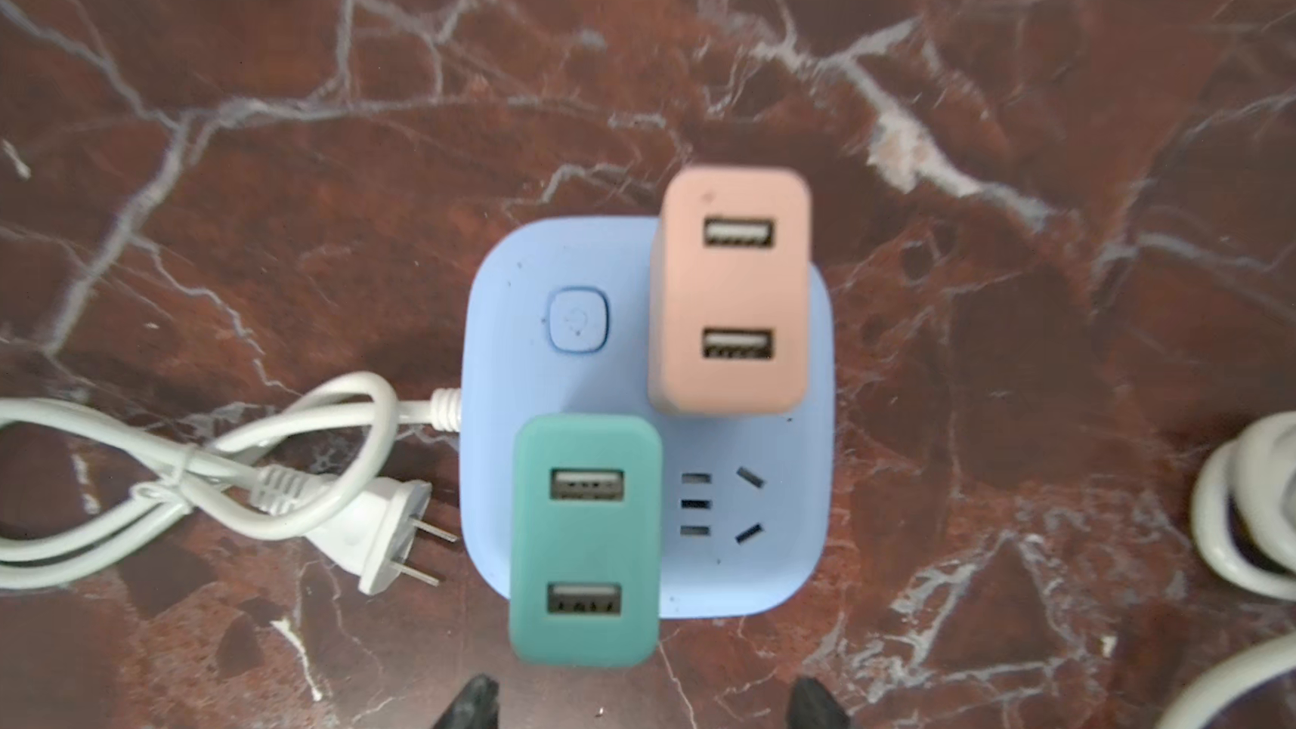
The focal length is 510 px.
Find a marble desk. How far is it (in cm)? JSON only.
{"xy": [166, 698], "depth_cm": 15.7}
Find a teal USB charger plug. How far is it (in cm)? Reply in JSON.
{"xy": [586, 535], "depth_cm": 9.0}
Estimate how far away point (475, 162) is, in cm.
16.4
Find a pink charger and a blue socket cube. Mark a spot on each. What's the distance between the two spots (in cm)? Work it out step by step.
Pink charger: pixel (729, 290), depth ≈ 9.1 cm
Blue socket cube: pixel (748, 577), depth ≈ 13.9 cm
Offset across the image ≈ 6.4 cm
Depth offset = 13.9 − 9.1 = 4.8 cm
Total distance = √(offset across the image² + depth offset²) = √(6.4² + 4.8²) = 8.0 cm
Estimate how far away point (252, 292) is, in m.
0.161
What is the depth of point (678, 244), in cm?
9.1
